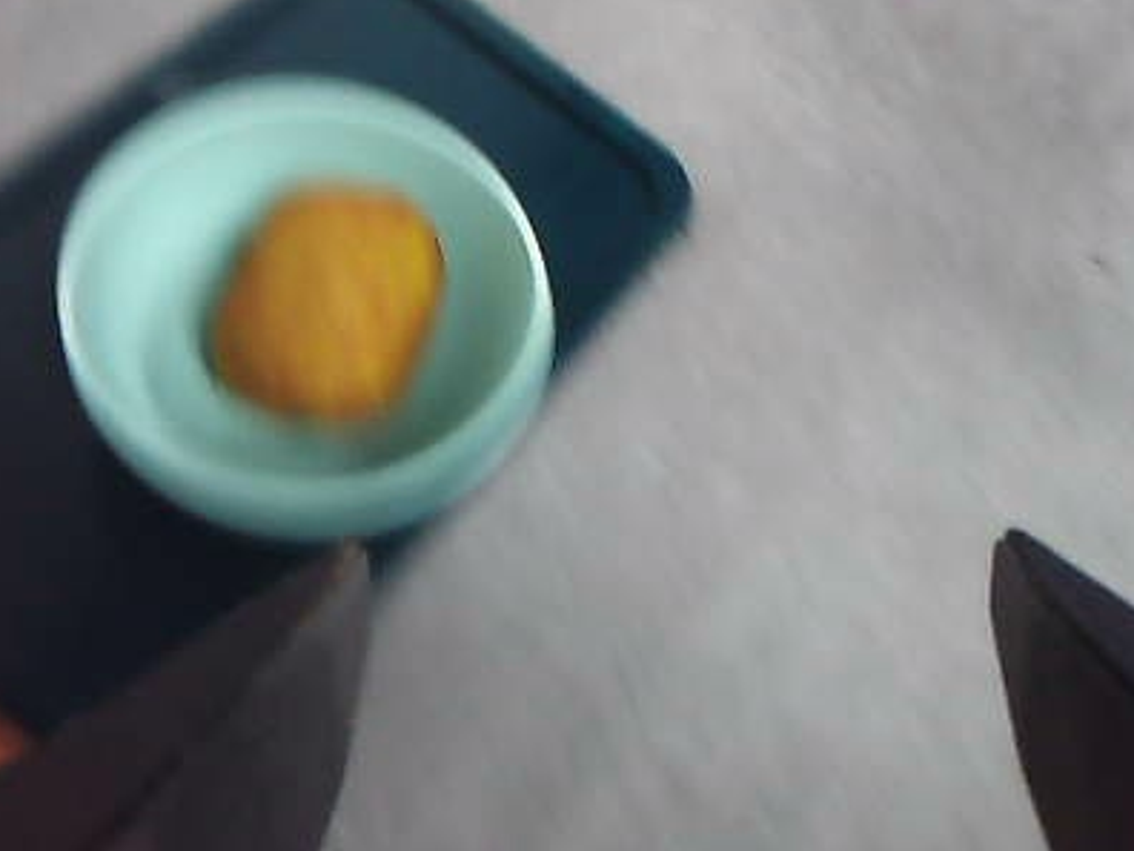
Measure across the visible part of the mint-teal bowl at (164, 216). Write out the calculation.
Real span ≈ 12.2 cm
Edge pixels: (58, 309), (551, 309)
Span in pixels = 551 - 58 = 493 px
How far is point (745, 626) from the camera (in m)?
0.389
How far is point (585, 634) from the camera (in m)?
0.375
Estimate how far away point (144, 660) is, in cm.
33.7
